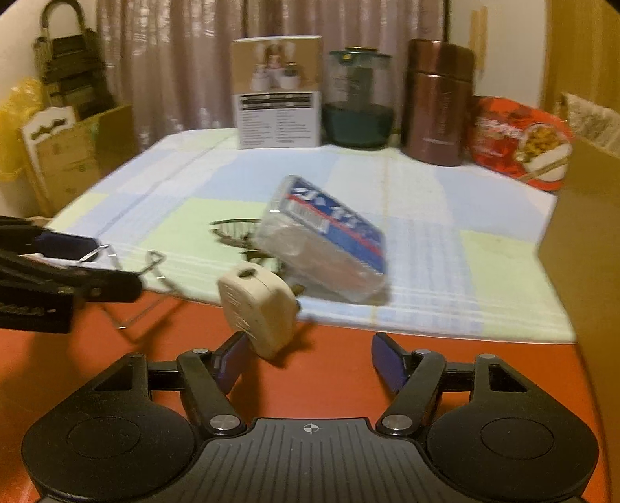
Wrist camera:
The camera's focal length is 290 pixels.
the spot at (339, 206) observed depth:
199 millimeters.
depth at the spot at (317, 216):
174 millimeters.
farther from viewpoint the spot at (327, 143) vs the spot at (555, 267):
The spot at (327, 143).
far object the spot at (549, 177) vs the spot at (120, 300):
The spot at (549, 177).
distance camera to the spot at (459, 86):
337 millimeters.
